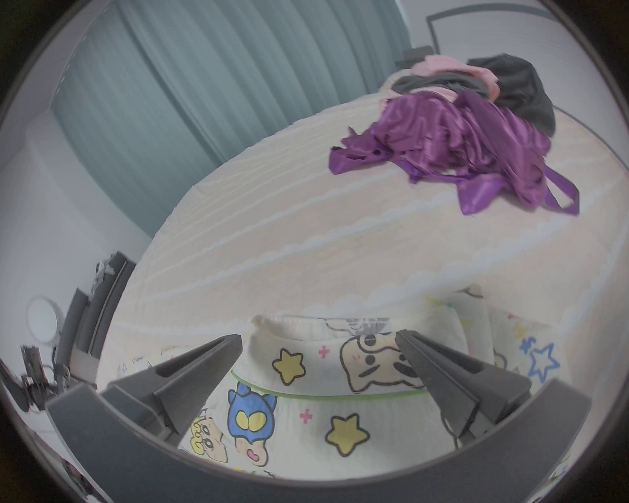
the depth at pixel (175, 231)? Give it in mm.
approximately 517 mm
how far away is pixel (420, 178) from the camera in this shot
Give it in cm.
approximately 17.1 cm
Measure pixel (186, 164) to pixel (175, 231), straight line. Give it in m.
approximately 1.161 m
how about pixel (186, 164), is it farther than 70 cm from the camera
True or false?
true
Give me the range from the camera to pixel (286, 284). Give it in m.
approximately 0.162 m
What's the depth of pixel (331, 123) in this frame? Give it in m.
approximately 0.505 m
